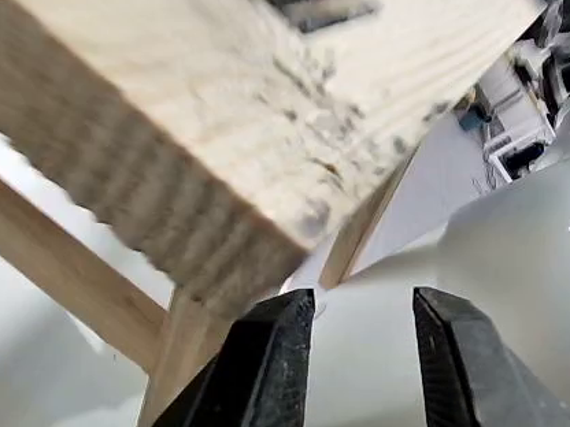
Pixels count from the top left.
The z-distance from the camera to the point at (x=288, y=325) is 0.071 m.
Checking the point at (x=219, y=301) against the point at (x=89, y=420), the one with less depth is the point at (x=219, y=301).
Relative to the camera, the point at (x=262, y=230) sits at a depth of 0.075 m.
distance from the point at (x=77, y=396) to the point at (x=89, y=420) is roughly 0.017 m
